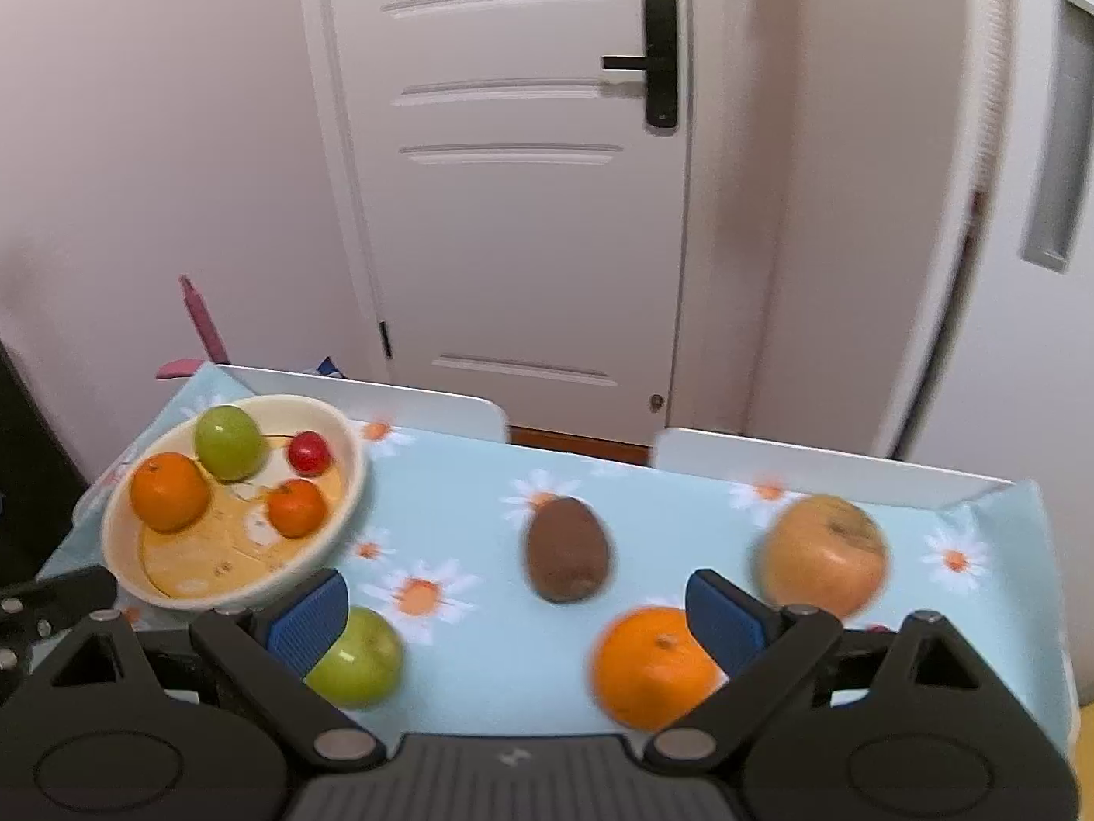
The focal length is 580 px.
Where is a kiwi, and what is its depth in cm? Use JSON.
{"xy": [568, 549], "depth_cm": 30.3}
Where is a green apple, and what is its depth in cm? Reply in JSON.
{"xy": [361, 660], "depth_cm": 24.8}
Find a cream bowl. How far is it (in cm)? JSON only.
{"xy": [350, 459], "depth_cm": 37.9}
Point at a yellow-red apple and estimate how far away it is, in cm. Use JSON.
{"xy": [823, 552], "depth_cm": 25.1}
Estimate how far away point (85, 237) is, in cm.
67.3
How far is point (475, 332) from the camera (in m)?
1.43
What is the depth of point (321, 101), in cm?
110.7
